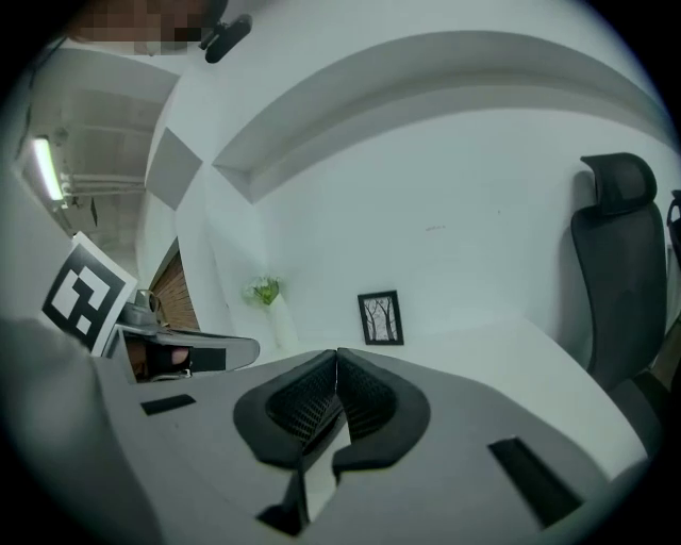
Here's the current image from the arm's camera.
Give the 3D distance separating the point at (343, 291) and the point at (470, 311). roughly 36 cm
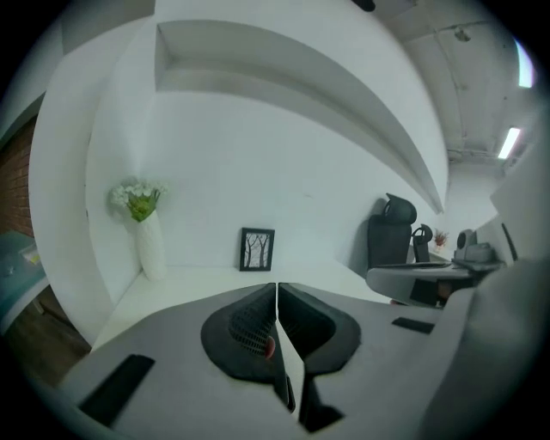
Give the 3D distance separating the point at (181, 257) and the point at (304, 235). roughly 46 cm
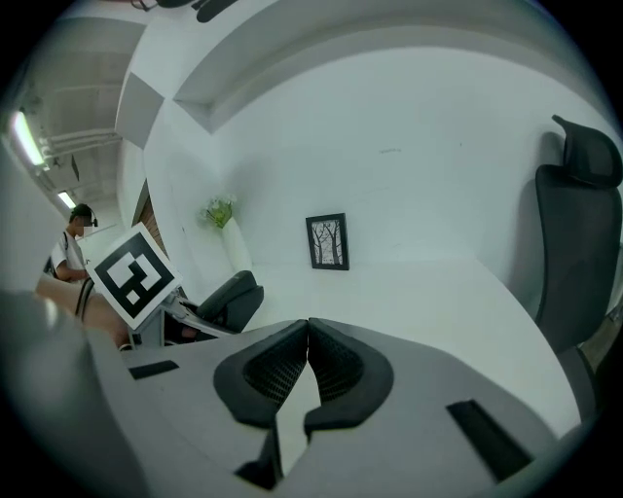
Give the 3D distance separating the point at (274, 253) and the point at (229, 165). roughly 37 cm
